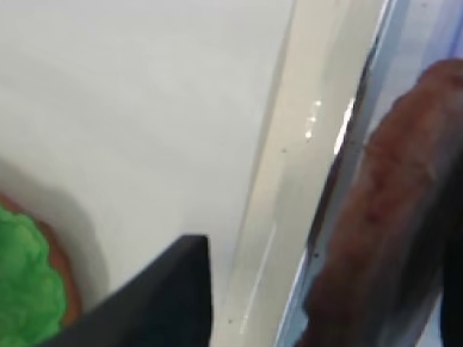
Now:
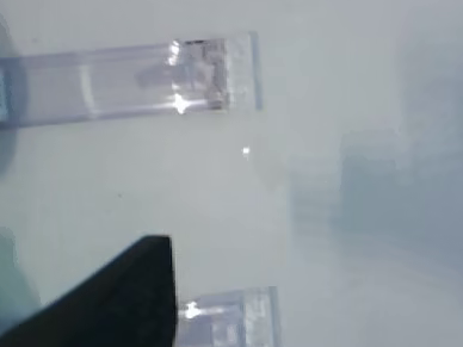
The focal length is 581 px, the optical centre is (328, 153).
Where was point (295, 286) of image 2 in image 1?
out of view
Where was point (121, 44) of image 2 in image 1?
out of view
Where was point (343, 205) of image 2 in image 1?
out of view
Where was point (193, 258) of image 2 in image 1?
out of view
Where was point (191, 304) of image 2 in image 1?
out of view
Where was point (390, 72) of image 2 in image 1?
out of view
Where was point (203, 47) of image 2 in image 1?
out of view
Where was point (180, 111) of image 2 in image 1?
out of view
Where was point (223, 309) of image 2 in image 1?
out of view
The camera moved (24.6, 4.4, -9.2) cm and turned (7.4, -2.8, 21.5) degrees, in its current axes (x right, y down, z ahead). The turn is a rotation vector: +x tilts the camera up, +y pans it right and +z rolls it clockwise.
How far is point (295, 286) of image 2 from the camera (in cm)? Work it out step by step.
Match in image 1: out of view, so can't triangulate
Estimated depth ~ 27.9 cm
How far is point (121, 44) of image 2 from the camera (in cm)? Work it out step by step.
Match in image 1: out of view, so can't triangulate
Estimated depth ~ 27.6 cm
